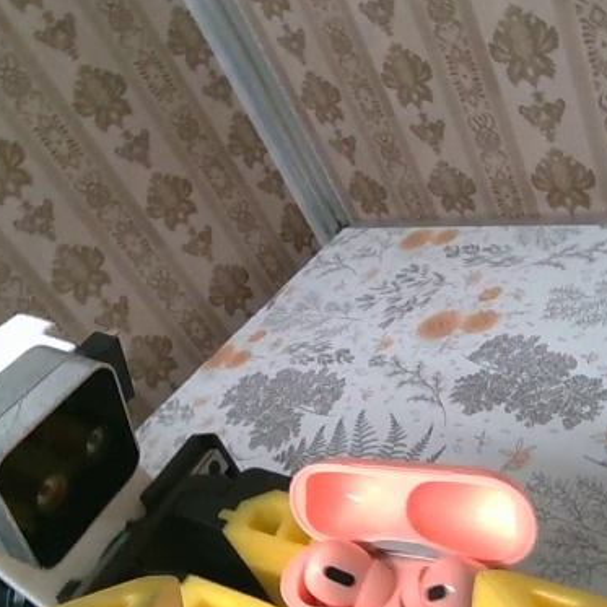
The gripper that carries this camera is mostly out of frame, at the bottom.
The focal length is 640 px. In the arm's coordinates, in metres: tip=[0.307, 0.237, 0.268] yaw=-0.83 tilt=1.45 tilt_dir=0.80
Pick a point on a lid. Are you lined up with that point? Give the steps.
Lid: pixel (414, 516)
Where the gripper would land if lowered vertically: below the image
Error right in the image ≈ 0.004 m
Error up in the image ≈ 0.045 m
Image right, in the arm's axes = (cos(yaw), sin(yaw)) = (cos(-0.83), sin(-0.83)) = (0.675, -0.738)
Image up, in the arm's axes = (-sin(yaw), cos(yaw)) = (0.738, 0.675)
Move = error right × image right + error up × image up = 0.004 × (0.675, -0.738) + 0.045 × (0.738, 0.675) = (0.036, 0.027) m
New position = tip + move = (0.307, 0.237) + (0.036, 0.027) = (0.343, 0.264) m
Distance to move = √(0.036² + 0.027²) = 0.045 m
Lined up (within 0.02 m)? 0.045 ≥ 0.02, so no
